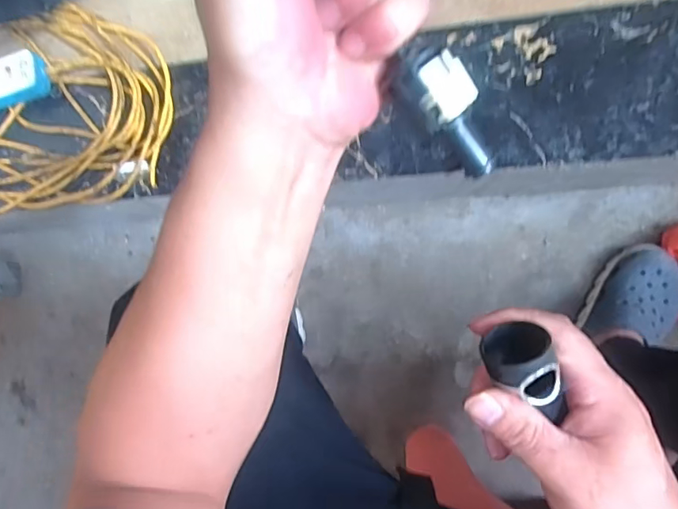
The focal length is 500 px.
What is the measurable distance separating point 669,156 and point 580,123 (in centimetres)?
11.3

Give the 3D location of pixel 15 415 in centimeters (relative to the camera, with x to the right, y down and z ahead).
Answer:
(-66.6, 33.0, 95.4)

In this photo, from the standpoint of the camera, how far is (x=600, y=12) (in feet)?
2.329

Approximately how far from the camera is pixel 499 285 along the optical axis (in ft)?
2.735

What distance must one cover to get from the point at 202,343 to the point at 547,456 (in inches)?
6.80

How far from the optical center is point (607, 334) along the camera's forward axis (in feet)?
2.351

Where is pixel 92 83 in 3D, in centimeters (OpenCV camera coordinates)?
(-39.5, -27.2, 77.9)

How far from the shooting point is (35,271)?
94.6 cm

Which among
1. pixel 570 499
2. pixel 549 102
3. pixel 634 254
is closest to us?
pixel 570 499

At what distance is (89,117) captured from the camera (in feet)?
2.548

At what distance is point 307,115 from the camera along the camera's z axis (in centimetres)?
20.3

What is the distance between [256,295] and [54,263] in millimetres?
903

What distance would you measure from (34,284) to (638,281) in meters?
1.057

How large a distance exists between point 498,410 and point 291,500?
0.192 metres

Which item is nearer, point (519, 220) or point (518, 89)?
point (518, 89)

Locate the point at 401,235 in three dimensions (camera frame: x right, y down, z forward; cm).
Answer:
(10.3, -3.1, 86.1)

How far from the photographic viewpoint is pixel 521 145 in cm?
69.3

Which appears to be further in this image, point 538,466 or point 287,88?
point 538,466

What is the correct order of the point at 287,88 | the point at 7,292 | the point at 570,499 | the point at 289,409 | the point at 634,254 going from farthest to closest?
the point at 7,292 → the point at 634,254 → the point at 289,409 → the point at 570,499 → the point at 287,88

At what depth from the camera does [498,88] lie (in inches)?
27.71

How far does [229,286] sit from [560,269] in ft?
2.335

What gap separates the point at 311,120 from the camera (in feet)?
0.673

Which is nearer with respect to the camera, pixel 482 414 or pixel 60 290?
pixel 482 414
